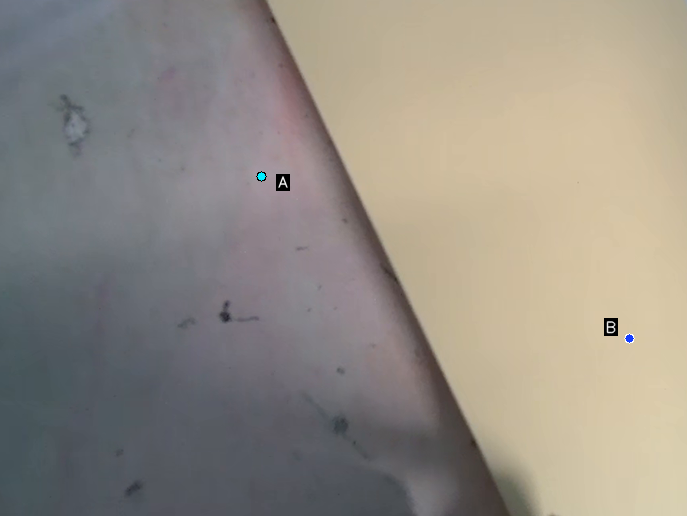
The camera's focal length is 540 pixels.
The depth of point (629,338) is 10.8 cm.
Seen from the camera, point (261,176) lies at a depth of 10.3 cm.
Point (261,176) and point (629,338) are 8.2 cm apart.
